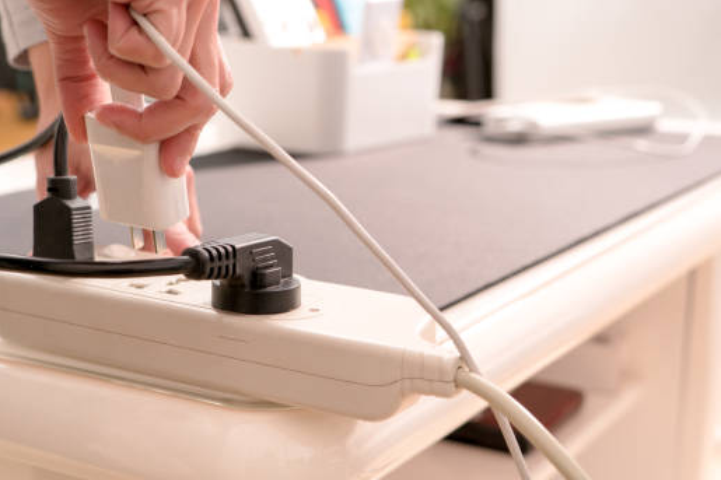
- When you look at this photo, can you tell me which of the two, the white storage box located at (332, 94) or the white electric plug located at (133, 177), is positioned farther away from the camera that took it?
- I think the white storage box.
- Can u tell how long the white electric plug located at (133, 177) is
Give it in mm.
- Probably 64 mm.
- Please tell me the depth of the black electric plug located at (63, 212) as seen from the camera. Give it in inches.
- Maybe 28.9 in.
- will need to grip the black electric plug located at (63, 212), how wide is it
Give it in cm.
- 2.7 cm or so.
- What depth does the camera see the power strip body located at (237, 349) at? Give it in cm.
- About 67.7 cm.
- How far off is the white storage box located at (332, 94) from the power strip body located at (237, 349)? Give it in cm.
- They're about 59.7 cm apart.
